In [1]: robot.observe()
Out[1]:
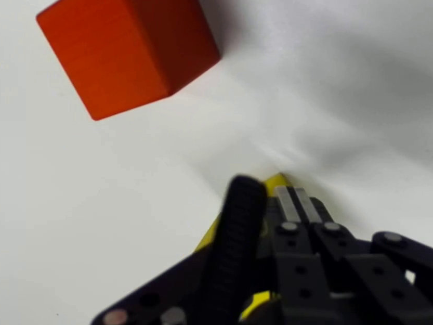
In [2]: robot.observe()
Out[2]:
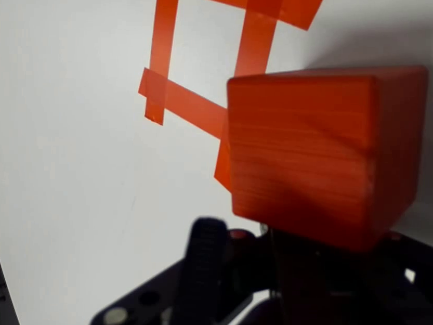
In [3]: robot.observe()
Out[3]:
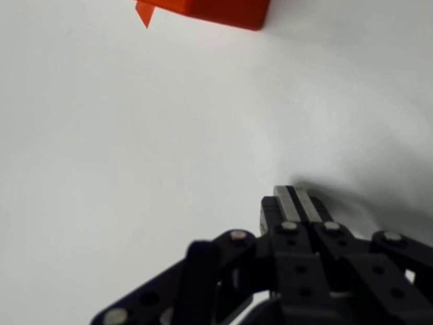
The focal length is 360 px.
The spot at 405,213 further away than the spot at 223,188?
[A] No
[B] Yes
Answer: A
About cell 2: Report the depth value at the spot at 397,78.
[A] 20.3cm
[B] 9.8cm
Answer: B
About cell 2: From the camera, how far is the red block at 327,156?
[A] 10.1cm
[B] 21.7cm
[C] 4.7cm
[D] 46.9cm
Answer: A
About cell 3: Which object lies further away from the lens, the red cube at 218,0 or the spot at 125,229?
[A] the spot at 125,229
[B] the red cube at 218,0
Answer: A
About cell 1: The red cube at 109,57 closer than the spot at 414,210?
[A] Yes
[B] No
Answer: A
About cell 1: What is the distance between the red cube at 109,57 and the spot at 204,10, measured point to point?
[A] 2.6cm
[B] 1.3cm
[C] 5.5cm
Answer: C
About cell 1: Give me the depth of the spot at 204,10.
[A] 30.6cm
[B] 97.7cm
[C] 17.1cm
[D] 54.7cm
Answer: C
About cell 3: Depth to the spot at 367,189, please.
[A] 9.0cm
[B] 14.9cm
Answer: B
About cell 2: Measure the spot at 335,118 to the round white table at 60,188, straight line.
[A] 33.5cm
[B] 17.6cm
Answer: A
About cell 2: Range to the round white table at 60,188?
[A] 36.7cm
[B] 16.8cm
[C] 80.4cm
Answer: A
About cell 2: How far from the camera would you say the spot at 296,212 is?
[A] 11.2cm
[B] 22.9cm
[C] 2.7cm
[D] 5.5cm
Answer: A
